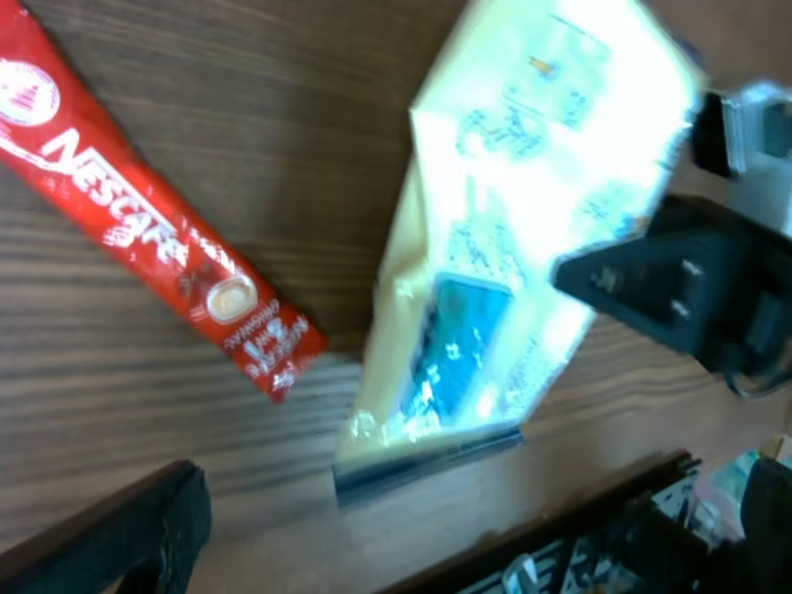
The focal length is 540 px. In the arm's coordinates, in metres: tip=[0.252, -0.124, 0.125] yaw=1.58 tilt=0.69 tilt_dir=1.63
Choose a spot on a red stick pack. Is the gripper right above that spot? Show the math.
Red stick pack: pixel (22, 104)
Going straight down, the gripper lands at: (231, 270)
Offset right in the image ≈ -0.043 m
Offset up in the image ≈ 0.058 m
Image right, in the arm's axes = (cos(yaw), sin(yaw)) = (cos(1.58), sin(1.58)) = (-0.009, 1.000)
Image up, in the arm's axes = (-sin(yaw), cos(yaw)) = (-1.000, -0.009)
Move = offset right · image right + offset up · image up = -0.043 · (-0.009, 1.000) + 0.058 · (-1.000, -0.009) = (-0.058, -0.044) m
New position = tip + move = (0.252, -0.124) + (-0.058, -0.044) = (0.194, -0.168) m
Distance to move = √((-0.058)² + (-0.044)²) = 0.073 m
Lined up (within 0.02 m)? 0.073 ≥ 0.02, so no
